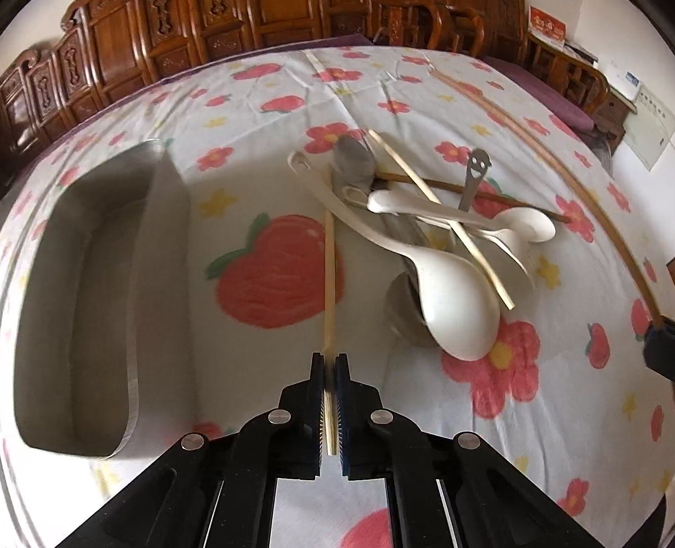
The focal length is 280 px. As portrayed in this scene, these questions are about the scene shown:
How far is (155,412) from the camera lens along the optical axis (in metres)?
0.084

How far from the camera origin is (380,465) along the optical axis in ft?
0.205

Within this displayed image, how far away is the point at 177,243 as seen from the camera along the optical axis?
15.7cm

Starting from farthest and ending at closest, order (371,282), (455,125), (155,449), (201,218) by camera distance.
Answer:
(455,125) > (201,218) > (371,282) > (155,449)

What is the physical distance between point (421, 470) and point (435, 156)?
23.5 cm

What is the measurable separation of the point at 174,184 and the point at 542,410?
0.279 metres

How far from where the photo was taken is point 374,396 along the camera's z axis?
0.089 meters

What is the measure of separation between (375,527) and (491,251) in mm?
180

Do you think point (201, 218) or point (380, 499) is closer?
point (380, 499)

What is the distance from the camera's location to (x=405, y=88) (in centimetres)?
29.9

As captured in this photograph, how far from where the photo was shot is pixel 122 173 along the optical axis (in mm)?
171

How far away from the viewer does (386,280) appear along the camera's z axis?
0.160 meters

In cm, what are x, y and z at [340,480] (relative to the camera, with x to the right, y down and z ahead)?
(0.2, 9.7, 10.6)

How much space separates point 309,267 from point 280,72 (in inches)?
14.03

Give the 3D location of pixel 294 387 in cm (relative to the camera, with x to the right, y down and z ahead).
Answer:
(-1.6, 4.2, 9.6)

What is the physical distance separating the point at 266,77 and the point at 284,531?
0.485 metres

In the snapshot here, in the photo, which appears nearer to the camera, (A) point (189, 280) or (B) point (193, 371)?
(B) point (193, 371)

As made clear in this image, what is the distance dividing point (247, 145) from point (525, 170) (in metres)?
0.270

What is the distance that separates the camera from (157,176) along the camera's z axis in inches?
5.38

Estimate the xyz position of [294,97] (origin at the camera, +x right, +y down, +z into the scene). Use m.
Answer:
(-0.049, -0.212, 0.283)

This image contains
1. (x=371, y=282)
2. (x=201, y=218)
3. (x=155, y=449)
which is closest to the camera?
(x=155, y=449)

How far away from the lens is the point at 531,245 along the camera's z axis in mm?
174

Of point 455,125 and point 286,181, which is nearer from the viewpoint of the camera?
point 286,181
